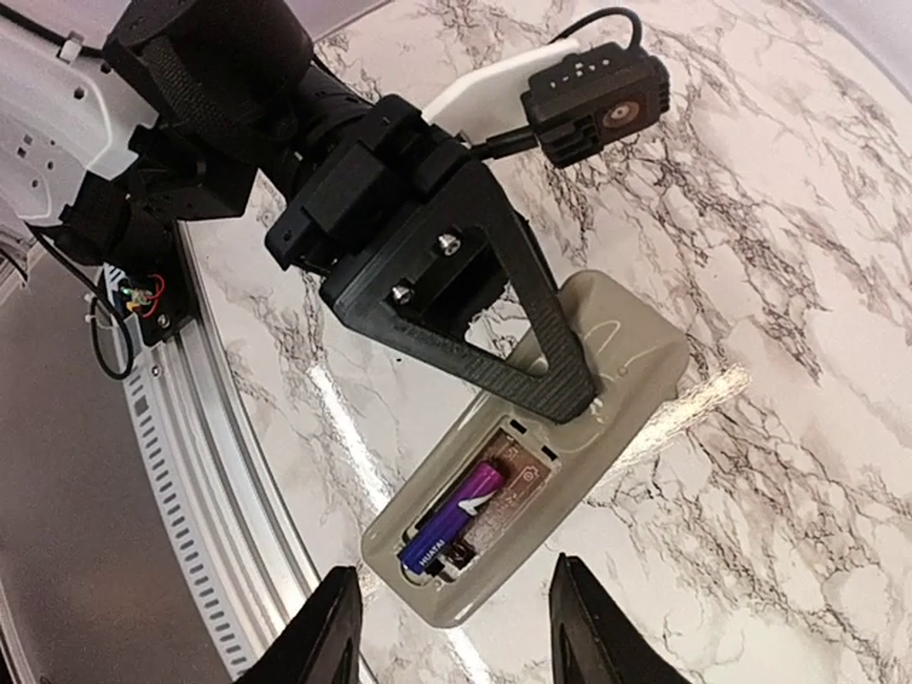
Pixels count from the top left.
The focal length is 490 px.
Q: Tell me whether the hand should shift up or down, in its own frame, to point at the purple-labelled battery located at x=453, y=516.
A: Down.
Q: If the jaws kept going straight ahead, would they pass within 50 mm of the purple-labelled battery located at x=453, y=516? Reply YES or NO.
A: YES.
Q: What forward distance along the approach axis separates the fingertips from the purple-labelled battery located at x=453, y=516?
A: Approx. 4.8 cm.
